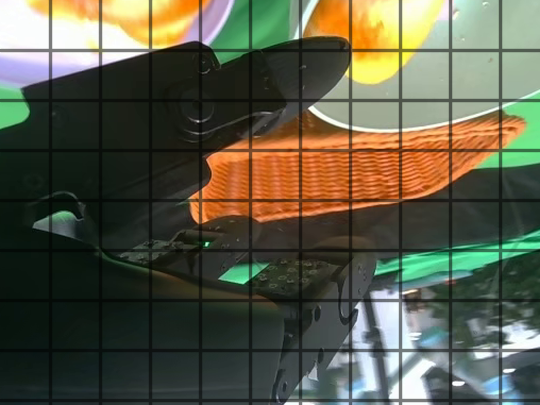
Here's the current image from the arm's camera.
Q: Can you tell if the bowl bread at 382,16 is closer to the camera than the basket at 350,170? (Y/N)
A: Y
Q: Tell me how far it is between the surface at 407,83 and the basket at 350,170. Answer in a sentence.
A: The real-world distance between the surface at 407,83 and the basket at 350,170 is approximately 20.9 cm.
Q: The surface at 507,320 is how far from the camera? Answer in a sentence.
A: The distance between the camera and the surface at 507,320 comes out to 383.4 cm.
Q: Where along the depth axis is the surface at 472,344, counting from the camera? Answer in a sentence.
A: In this image, the depth of the surface at 472,344 is roughly 113.2 cm.
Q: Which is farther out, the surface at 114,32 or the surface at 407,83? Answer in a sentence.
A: Comparing the surface at 114,32 with the surface at 407,83, the object at greater depth is the surface at 407,83.
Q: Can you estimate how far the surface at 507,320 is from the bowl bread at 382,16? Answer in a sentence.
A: From the bowl bread at 382,16 to the surface at 507,320 it is 447.9 cm.
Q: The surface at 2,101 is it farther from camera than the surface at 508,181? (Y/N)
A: N
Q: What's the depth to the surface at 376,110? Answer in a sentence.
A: Relative to the camera, the surface at 376,110 sits at a depth of 25.6 cm.
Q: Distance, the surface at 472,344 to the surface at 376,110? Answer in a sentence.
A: The 3D distance between the surface at 472,344 and the surface at 376,110 comes to 111.3 cm.
